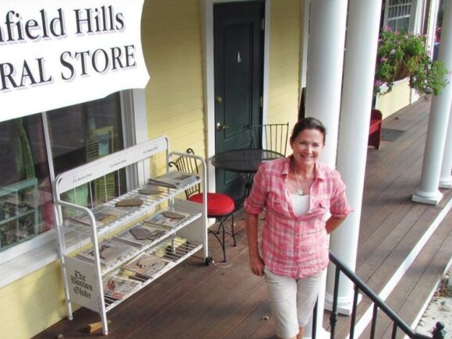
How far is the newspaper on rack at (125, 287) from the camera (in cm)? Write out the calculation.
Opposite edges: (104, 280), (141, 286)
Real span ~ 27.8 cm
Span in the image = sqrt((141 - 104)**2 + (286 - 280)**2) = 37 px
Focal length ~ 520 px
Depth = focal length * real span / span in the image = 520 * 27.8 / 37 = 390.7 cm
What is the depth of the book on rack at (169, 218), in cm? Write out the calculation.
Opposite edges: (143, 223), (190, 214)
Real span ~ 39.2 cm
Span in the image = sqrt((190 - 143)**2 + (223 - 214)**2) = 48 px
Depth = focal length * real span / span in the image = 520 * 39.2 / 48 = 424.7 cm
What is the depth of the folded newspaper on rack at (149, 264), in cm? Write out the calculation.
Opposite edges: (123, 269), (168, 262)
Real span ~ 36.1 cm
Span in the image = sqrt((168 - 123)**2 + (269 - 262)**2) = 46 px
Depth = focal length * real span / span in the image = 520 * 36.1 / 46 = 408.1 cm
